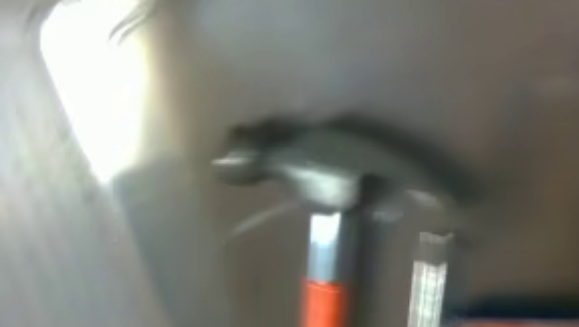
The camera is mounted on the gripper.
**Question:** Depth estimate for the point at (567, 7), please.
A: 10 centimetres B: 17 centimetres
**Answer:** B

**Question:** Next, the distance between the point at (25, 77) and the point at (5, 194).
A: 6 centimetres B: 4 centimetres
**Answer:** B

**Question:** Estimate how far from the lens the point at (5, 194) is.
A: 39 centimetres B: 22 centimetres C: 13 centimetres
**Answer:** B

